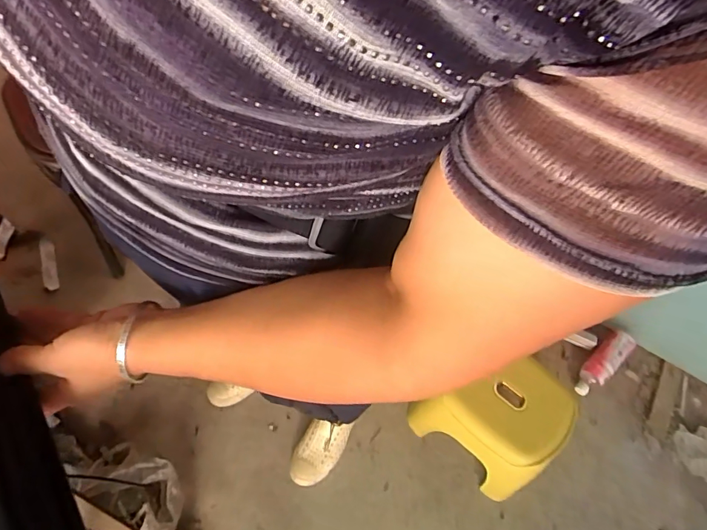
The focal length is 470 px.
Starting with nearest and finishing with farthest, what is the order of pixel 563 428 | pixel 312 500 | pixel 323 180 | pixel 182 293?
pixel 323 180, pixel 182 293, pixel 563 428, pixel 312 500

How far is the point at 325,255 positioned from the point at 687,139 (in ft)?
0.729

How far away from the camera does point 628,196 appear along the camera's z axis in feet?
0.436

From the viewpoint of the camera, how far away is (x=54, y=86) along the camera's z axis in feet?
0.466

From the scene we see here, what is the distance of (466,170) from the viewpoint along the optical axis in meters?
0.157

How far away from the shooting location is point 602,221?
0.142 m

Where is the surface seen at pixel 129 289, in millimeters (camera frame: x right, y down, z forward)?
(-635, 70, 1315)

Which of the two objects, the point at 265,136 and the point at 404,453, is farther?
the point at 404,453

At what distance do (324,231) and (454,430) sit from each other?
2.789ft

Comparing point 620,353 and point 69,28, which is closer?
point 69,28

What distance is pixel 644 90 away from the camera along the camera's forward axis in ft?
0.373

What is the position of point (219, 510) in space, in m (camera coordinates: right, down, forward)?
(-0.304, 0.557, 1.056)

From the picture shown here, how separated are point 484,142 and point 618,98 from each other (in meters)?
0.042

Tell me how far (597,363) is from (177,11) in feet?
4.089

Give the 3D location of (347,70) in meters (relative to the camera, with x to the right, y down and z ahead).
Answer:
(-0.002, -0.049, 0.117)

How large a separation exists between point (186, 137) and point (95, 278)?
1.323 metres

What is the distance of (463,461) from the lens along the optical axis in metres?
1.074

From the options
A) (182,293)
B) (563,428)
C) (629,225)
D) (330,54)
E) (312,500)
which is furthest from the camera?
(312,500)

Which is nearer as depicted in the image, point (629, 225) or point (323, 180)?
point (629, 225)

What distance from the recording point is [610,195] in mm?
135

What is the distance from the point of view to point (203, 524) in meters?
1.034

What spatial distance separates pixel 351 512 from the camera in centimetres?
106.2

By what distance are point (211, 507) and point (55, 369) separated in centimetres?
85.9
